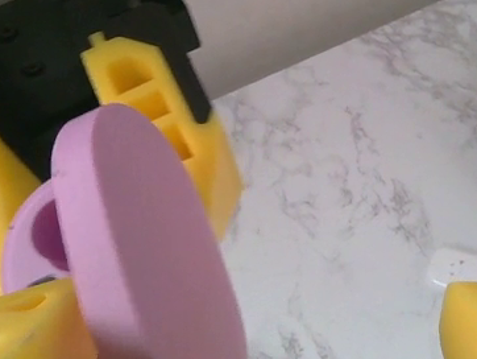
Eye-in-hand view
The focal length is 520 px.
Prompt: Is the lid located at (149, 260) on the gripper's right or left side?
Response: left

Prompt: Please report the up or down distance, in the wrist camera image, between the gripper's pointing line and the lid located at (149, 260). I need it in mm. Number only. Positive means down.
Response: -15

